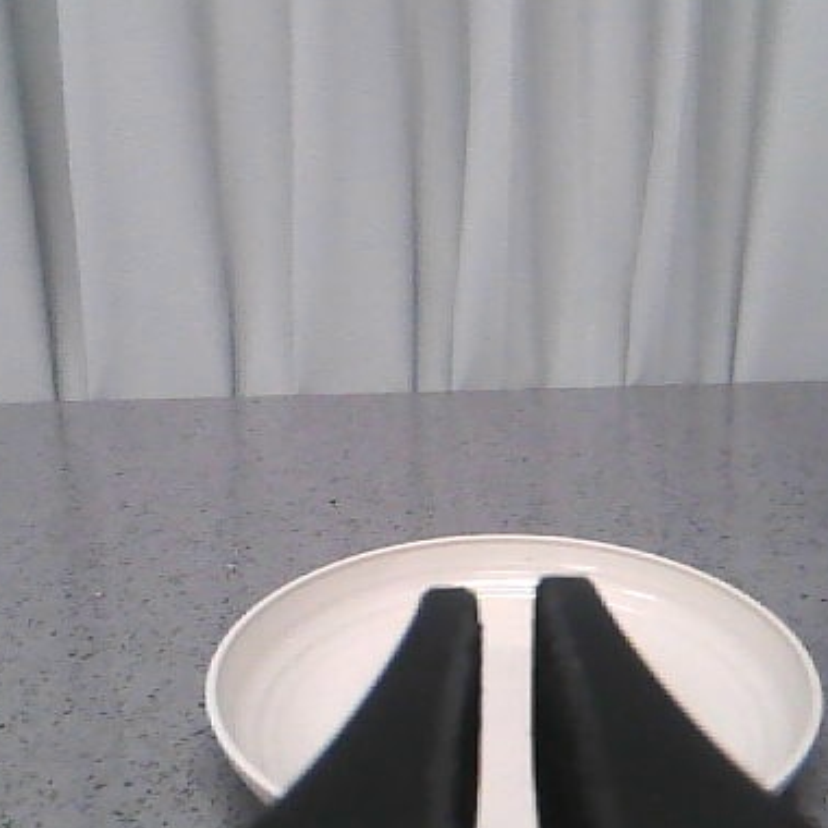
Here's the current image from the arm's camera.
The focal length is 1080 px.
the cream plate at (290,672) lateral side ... Left
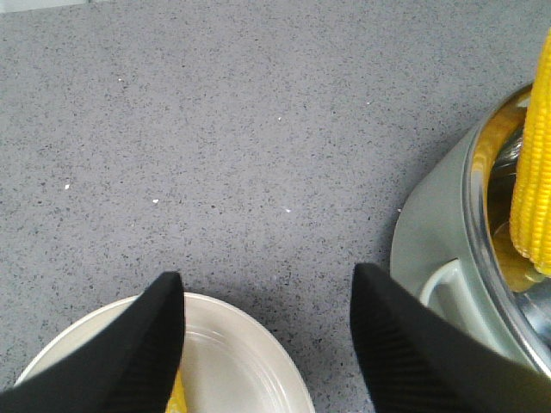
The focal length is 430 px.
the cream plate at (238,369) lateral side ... Left
